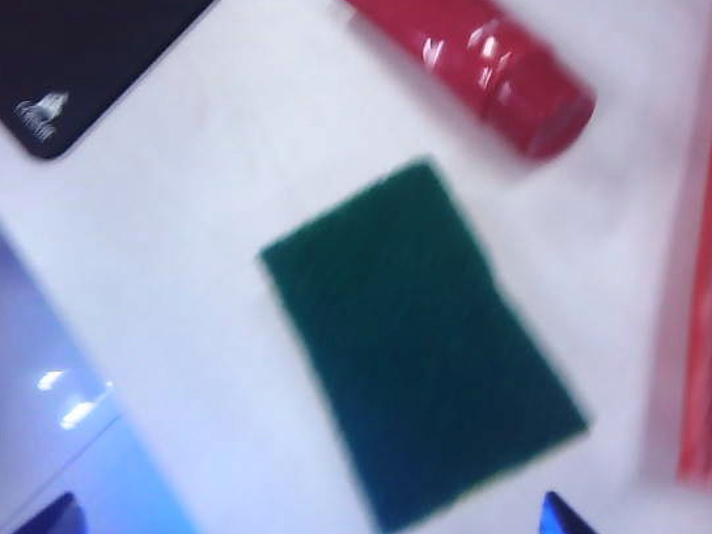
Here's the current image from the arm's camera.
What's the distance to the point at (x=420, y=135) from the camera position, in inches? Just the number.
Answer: 9.5
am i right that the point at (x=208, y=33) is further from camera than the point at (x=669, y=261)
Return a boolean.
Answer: true
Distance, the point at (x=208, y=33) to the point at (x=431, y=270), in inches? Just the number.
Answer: 6.8
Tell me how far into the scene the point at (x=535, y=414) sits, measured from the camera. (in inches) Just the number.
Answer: 6.8
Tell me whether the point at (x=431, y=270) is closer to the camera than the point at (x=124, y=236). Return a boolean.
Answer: true
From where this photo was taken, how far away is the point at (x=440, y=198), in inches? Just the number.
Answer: 7.8
